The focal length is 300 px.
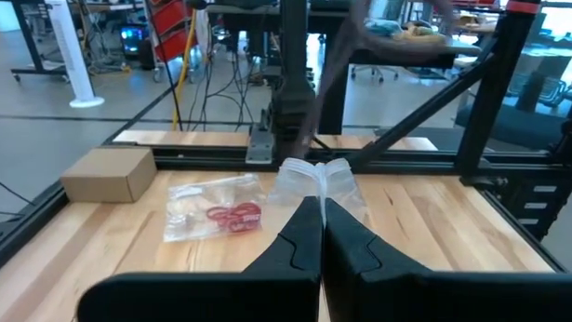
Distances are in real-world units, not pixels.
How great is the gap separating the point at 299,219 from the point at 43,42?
505.1cm

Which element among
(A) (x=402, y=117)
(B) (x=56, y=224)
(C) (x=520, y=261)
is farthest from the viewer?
(A) (x=402, y=117)

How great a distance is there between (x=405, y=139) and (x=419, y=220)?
1.023 feet

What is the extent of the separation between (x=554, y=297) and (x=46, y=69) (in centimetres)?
472.2

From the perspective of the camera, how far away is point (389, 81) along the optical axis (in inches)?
159.48

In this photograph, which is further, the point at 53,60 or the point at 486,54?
the point at 53,60

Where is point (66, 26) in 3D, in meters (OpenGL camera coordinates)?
(-1.973, 1.209, -2.720)

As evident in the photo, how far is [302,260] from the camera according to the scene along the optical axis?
0.06 m

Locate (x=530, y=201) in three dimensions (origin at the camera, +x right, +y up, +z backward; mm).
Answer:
(516, -85, -618)

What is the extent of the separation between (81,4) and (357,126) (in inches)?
143.68

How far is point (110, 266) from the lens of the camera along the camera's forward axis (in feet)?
1.27

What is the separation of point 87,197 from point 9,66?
5195 millimetres

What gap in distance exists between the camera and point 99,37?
13.697 ft

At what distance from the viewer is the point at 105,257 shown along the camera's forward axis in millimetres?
402

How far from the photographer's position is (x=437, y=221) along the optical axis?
0.48 metres

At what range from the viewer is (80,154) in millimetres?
2230

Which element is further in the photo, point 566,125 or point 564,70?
point 564,70

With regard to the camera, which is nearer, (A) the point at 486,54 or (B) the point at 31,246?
(B) the point at 31,246

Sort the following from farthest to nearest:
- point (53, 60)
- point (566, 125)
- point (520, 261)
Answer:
point (53, 60) → point (566, 125) → point (520, 261)

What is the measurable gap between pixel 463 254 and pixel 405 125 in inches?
9.68

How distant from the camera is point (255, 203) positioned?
0.51m

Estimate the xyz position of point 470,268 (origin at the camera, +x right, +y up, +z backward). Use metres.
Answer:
(0.248, -0.144, -0.397)

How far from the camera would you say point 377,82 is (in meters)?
3.98
